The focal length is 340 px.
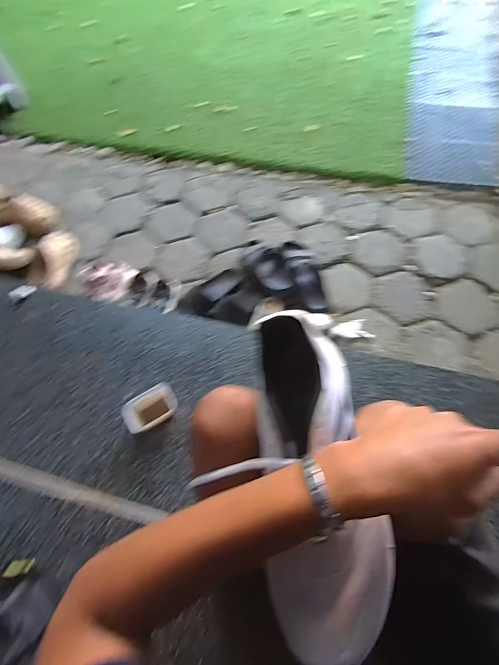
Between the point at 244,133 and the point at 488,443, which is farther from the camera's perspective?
the point at 244,133

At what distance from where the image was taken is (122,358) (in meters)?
0.955

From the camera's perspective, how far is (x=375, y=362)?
2.877 ft

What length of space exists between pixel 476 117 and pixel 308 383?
1.814 m

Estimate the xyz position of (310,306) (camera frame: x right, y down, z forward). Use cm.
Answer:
(20.2, -8.4, 112.1)

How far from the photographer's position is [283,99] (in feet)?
5.517

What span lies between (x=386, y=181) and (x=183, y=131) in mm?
974

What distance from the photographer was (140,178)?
1583 mm

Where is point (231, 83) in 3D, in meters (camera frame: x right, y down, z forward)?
(-0.085, -1.216, 1.694)

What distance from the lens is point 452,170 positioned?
133.8 centimetres

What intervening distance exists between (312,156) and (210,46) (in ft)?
3.011

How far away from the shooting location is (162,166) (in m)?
1.608

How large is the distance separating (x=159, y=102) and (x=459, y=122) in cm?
139.9

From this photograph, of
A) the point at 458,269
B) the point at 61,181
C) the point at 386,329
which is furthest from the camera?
the point at 61,181

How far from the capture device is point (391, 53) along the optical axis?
184.4 cm

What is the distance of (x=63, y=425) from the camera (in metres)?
0.894

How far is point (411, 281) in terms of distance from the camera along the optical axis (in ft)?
3.802

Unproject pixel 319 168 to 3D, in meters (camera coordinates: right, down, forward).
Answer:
(0.305, -0.716, 1.496)

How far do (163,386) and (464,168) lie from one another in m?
1.393

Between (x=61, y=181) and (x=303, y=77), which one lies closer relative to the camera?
(x=61, y=181)

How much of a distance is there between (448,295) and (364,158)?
2.481 feet

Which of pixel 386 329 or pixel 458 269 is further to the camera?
pixel 458 269

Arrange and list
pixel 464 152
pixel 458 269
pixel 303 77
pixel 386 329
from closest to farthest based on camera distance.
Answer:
pixel 386 329
pixel 458 269
pixel 464 152
pixel 303 77
